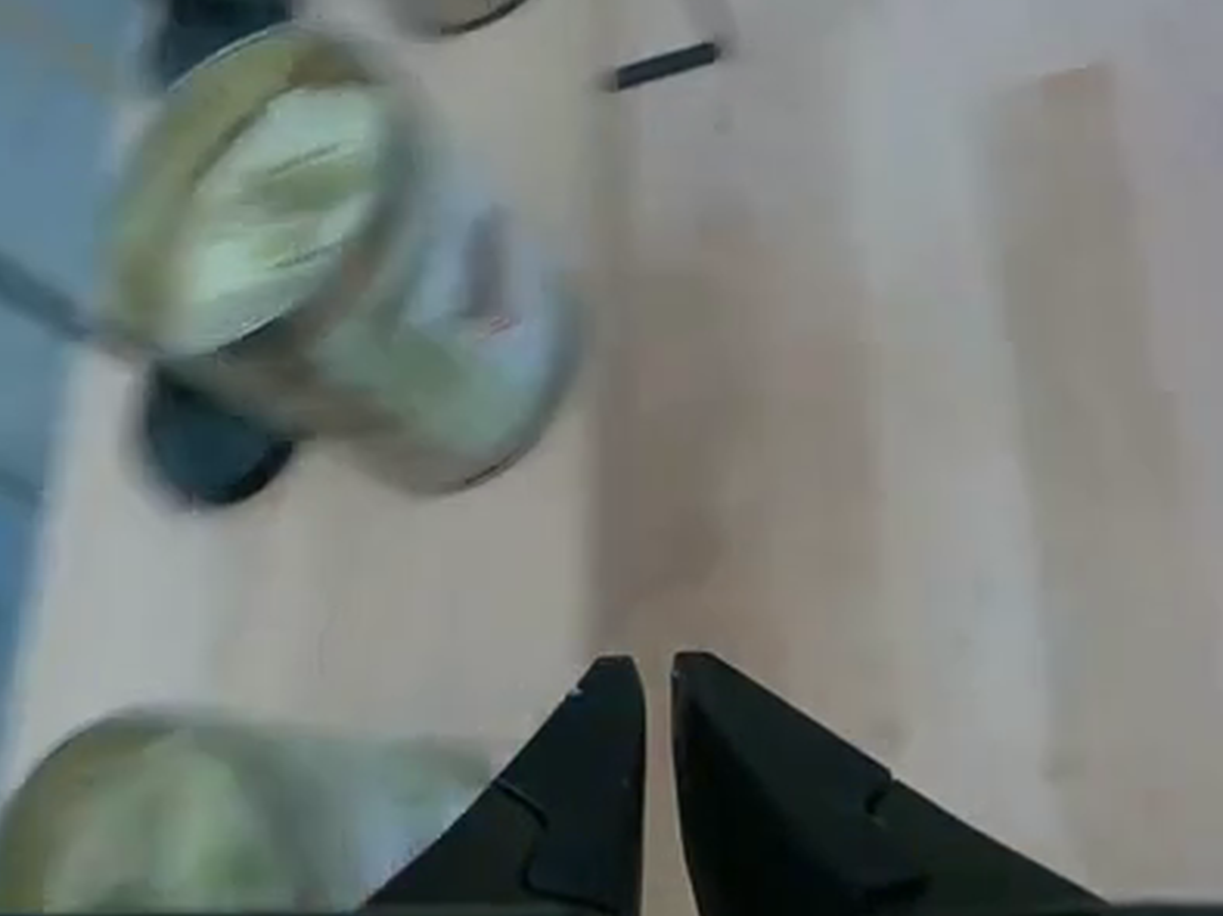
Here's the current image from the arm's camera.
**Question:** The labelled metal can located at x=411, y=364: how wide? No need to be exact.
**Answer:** 0.07m.

